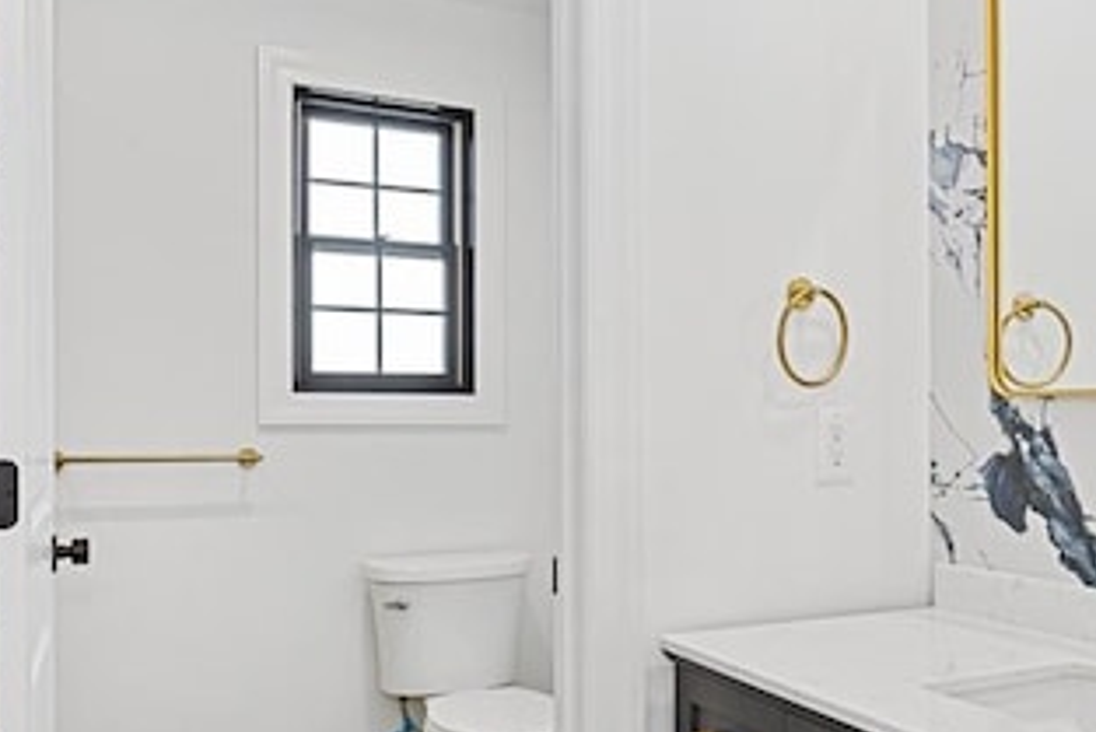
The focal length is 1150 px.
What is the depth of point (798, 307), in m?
1.96
